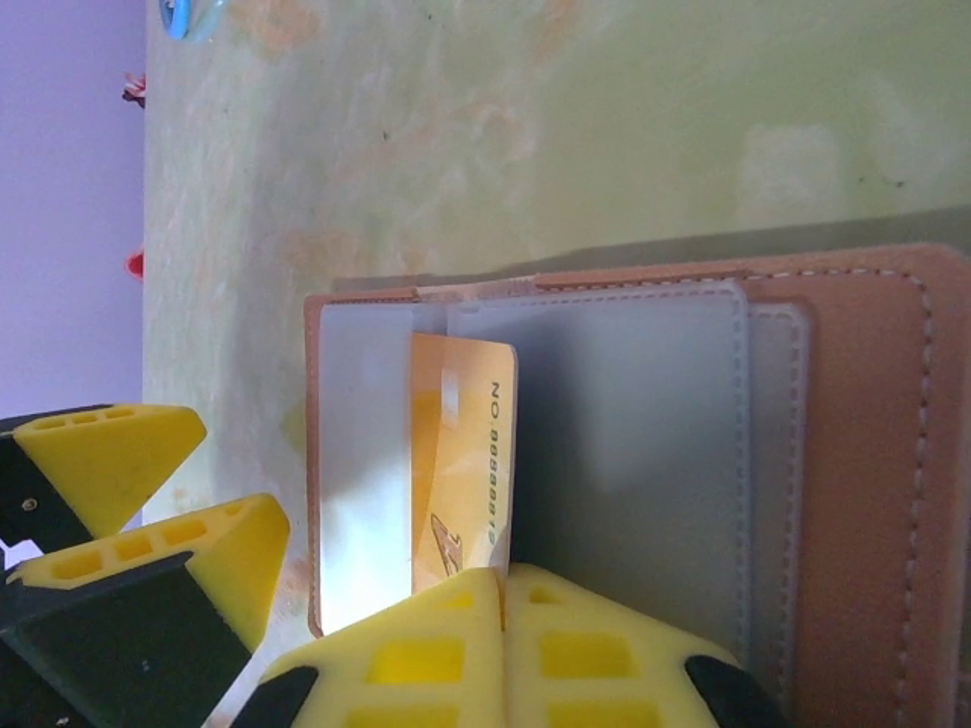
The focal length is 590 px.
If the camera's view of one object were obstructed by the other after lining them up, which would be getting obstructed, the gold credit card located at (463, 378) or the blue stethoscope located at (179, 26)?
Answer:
the blue stethoscope
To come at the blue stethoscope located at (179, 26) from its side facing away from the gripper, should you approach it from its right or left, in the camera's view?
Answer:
left
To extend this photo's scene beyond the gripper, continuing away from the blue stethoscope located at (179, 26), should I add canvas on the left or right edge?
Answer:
right
